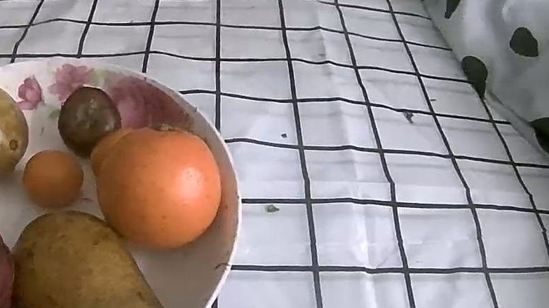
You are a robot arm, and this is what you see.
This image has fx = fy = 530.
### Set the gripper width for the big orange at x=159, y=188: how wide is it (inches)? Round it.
2 in

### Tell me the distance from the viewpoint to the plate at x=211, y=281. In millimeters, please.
197 mm

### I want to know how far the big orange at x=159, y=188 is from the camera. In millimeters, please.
200 mm

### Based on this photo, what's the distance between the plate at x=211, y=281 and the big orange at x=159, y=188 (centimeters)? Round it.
4 cm

